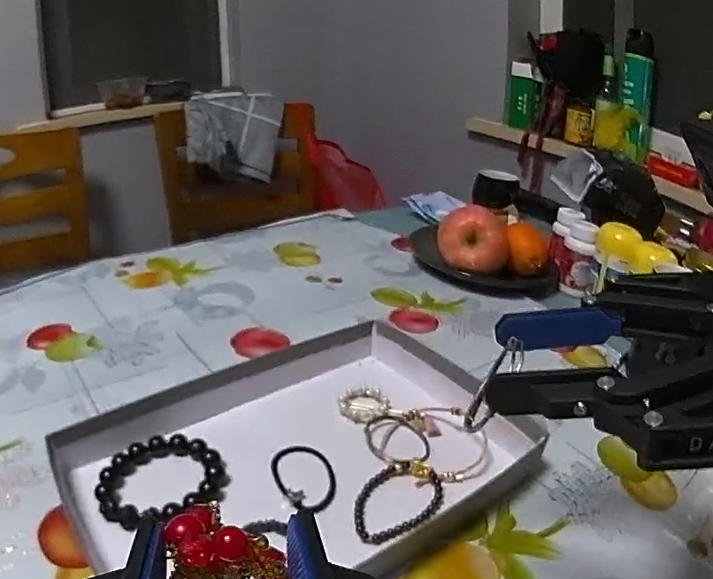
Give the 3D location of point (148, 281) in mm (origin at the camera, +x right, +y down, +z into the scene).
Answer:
(-246, -14, 618)

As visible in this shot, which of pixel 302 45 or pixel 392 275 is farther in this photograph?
pixel 302 45

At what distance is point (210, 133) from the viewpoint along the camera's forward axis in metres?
1.255

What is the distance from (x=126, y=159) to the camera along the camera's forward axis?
1.332 meters

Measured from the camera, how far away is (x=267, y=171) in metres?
1.362

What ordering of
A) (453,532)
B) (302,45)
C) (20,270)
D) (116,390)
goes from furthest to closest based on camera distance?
(302,45)
(20,270)
(116,390)
(453,532)

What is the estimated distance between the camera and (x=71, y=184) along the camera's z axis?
1118 millimetres

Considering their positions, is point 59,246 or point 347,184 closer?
point 59,246

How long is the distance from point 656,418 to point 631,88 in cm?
105.3

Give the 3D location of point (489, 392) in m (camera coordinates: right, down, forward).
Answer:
(0.054, 0.039, 0.211)

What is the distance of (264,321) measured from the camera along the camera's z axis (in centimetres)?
54.6

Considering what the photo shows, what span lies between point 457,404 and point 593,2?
3.636 feet

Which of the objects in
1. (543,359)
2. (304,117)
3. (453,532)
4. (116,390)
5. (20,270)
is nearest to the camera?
(453,532)

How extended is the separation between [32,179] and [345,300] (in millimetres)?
966

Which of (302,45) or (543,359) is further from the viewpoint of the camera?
(302,45)

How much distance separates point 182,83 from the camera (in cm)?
135.2

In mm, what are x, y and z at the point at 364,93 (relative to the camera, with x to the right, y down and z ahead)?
(48, -598, 1590)

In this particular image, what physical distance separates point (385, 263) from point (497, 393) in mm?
510

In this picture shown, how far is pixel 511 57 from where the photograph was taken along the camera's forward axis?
3.816ft

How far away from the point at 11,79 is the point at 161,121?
1.307ft

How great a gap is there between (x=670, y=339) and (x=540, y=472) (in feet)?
0.593

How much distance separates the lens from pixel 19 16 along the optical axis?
1022mm

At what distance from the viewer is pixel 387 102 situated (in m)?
1.518
